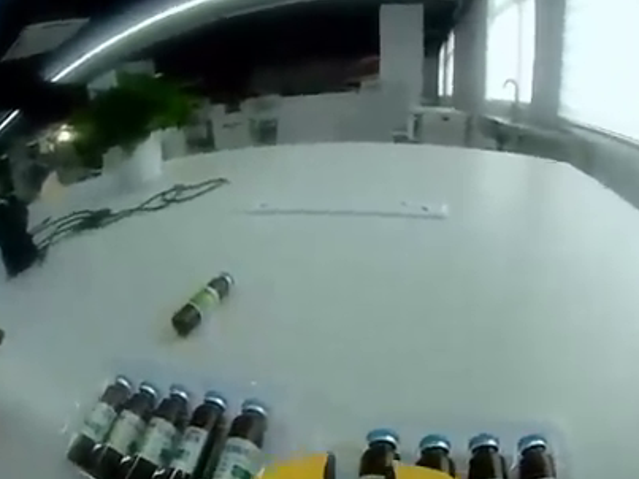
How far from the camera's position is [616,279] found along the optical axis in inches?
9.85

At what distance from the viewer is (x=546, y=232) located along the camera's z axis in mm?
360

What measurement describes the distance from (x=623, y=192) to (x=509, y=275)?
1269mm

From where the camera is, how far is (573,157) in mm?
1286

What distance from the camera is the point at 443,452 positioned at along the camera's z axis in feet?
0.408

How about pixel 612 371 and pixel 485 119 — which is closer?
pixel 612 371

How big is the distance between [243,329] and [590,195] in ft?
2.227

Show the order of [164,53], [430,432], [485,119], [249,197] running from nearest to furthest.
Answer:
1. [430,432]
2. [249,197]
3. [485,119]
4. [164,53]

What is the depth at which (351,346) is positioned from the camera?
215mm

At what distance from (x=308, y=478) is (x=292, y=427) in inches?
3.62

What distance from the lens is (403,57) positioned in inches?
156.05

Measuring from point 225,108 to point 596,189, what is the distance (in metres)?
4.491

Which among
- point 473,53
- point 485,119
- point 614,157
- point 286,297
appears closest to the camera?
point 286,297

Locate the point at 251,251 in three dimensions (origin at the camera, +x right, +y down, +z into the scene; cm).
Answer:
(-7.5, 1.2, 36.5)

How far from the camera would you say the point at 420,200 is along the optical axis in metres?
0.472

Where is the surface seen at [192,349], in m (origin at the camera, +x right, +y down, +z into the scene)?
(-0.096, 0.077, 0.227)

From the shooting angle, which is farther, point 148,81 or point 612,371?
point 148,81

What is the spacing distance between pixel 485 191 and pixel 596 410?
43.9cm

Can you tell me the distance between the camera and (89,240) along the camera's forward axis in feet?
1.633

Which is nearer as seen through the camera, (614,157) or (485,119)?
(614,157)

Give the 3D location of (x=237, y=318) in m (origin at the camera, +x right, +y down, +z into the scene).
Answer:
(-0.066, 0.060, 0.256)

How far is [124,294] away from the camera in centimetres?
31.4

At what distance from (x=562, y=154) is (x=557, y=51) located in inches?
31.68
